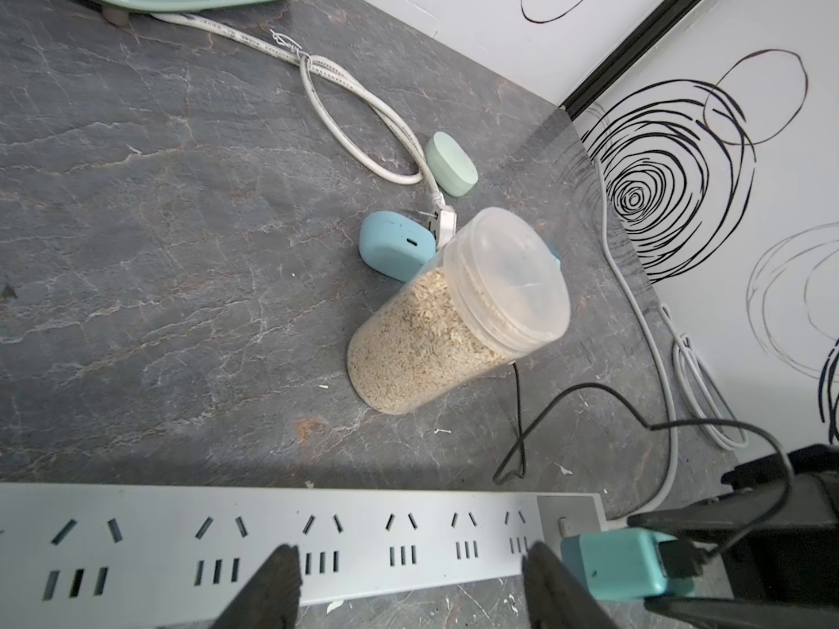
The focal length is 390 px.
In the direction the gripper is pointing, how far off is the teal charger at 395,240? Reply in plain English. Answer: For the fingertips to be even with the teal charger at 395,240, the arm must advance 20.3 centimeters.
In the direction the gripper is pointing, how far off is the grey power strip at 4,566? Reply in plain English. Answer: For the fingertips to be even with the grey power strip at 4,566, the arm must advance 1.3 centimeters.
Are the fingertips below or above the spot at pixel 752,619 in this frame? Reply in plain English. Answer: The fingertips appear above the spot at pixel 752,619 in the frame.
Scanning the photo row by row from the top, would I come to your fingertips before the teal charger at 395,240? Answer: No.
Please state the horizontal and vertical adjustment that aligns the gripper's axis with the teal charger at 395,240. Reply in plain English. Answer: Aligning the claw with the teal charger at 395,240 in the gripper's own frame takes 1.0 centimeters left and 2.1 centimeters up.
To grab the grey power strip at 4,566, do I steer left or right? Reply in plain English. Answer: To reach the grey power strip at 4,566, the hand has to go left.
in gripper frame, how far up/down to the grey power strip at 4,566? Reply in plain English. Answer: For the arm to point straight at the grey power strip at 4,566, its up/down shift in the gripper's own frame is 2.4 centimeters down.
